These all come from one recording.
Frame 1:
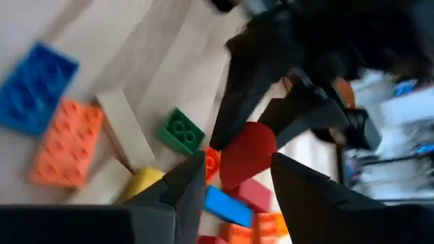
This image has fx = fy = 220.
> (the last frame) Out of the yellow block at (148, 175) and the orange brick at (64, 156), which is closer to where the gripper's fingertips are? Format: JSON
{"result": "yellow block"}
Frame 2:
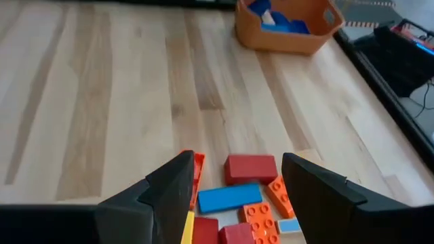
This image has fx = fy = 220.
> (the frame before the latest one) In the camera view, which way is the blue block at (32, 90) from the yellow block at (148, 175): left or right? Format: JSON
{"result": "left"}
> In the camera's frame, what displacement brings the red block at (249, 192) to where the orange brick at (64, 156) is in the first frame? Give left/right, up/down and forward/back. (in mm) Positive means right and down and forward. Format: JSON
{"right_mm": -147, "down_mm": -60, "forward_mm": -112}
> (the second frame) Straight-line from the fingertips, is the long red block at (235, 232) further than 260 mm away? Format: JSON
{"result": false}
